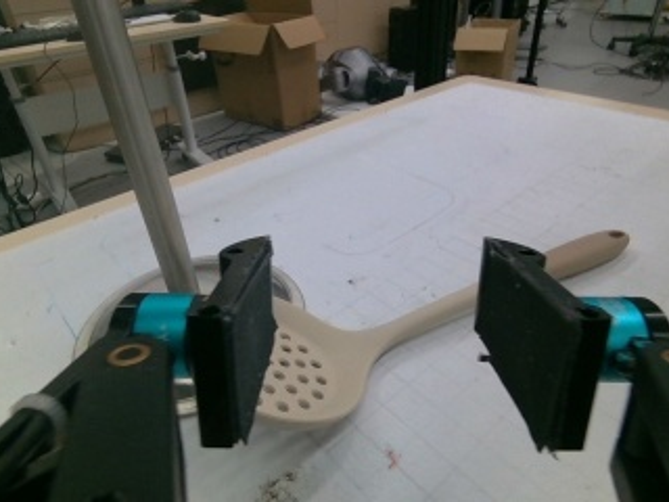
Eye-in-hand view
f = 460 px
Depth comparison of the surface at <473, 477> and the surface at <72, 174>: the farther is the surface at <72, 174>.
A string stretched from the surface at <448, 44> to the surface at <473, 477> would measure one hundred fifty-seven centimetres.
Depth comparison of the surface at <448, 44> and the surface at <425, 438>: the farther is the surface at <448, 44>.
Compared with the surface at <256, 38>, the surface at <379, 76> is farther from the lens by forty-three centimetres.
